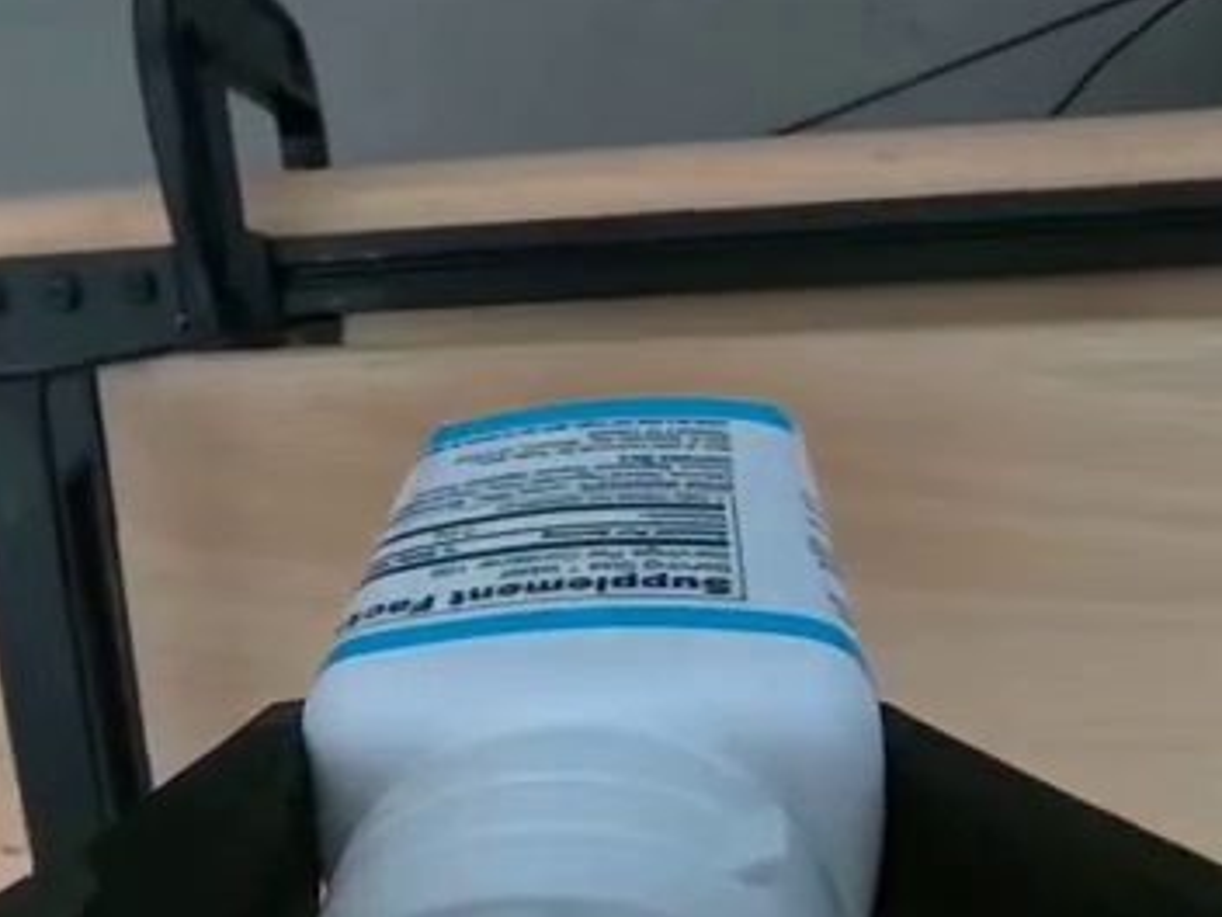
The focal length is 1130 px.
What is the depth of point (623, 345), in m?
0.287
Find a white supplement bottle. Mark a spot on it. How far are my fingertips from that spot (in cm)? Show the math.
Where the fingertips would meet: pixel (585, 753), depth ≈ 11.0 cm
White supplement bottle: pixel (591, 720), depth ≈ 7.8 cm
Forward = object depth - fingertip depth = 7.8 - 11.0 = -3.2 cm
Right of the fingertips ≈ -0.3 cm
Down from the fingertips ≈ -0.8 cm
Distance = √(forward² + right² + down²) = √((-3.2)² + (-0.3)² + (-0.8)²) = 3.3 cm
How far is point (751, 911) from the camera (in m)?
0.068
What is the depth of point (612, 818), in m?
0.070
